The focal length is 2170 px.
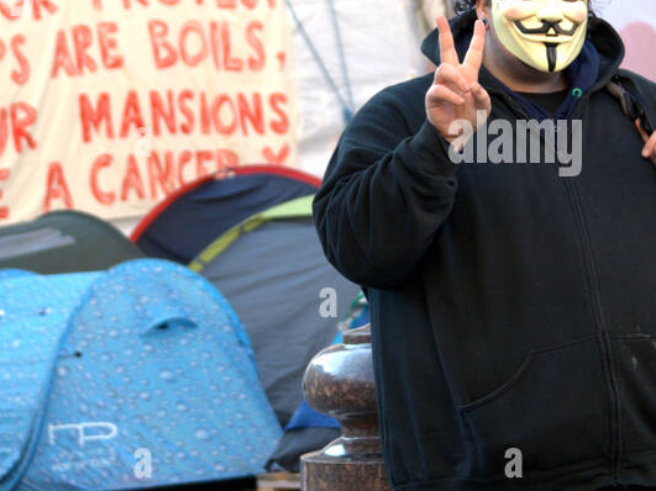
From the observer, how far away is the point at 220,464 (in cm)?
1026

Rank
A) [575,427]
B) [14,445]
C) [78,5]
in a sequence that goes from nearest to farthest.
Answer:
[575,427], [14,445], [78,5]

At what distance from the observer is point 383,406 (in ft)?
11.7

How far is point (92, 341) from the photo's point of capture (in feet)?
33.9

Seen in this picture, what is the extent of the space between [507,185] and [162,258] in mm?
9726

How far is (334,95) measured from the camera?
16.4m

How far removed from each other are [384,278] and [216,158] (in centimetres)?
1208

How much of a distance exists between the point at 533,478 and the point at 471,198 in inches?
18.3

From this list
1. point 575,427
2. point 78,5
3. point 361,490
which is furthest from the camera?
point 78,5

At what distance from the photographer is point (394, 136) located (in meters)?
3.65

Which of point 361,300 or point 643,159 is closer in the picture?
point 643,159

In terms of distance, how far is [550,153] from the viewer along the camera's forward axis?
3.61 metres

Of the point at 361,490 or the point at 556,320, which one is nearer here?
the point at 556,320

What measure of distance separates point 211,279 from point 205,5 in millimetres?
4257

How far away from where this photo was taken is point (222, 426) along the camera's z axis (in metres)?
10.4

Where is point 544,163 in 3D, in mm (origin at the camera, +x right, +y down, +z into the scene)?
(358, -136, 3586)

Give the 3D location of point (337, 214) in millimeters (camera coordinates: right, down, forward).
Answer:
(16, -51, 3498)

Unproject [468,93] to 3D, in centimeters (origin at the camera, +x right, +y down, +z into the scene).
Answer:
(22, -24, 343)

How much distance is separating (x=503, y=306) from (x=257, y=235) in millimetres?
8478

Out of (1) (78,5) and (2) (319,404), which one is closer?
(2) (319,404)

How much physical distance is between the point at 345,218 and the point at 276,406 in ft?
24.2

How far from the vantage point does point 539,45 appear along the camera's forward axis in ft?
12.0

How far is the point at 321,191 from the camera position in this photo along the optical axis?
11.7 ft
